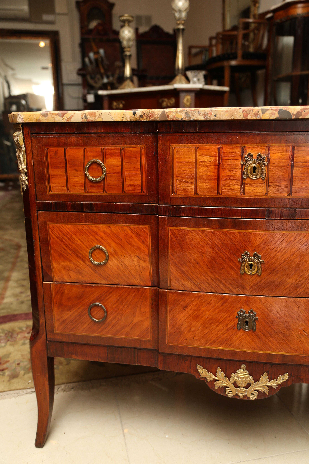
Query: depth of the cabriole leg
Result: about 1.5m
Query: camera to the point at <202, 136> distance pls
Result: about 1.2m
Query: Find the distance between the drawer front near <109, 157> and the cabriole leg near <42, 387>.
Result: about 0.7m
Query: does the camera sit more than 0.76m from the drawer front near <109, 157>
Result: yes
